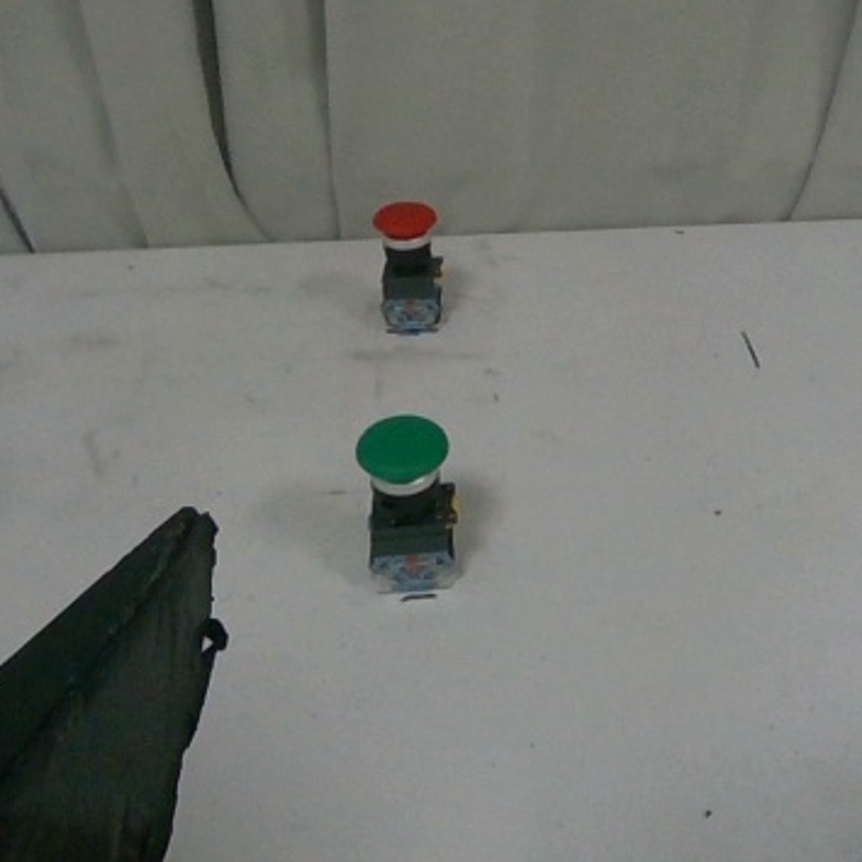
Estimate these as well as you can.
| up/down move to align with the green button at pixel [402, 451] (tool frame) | 18 centimeters down |
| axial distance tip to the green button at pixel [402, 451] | 23 centimeters |
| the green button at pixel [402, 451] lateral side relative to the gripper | Left |
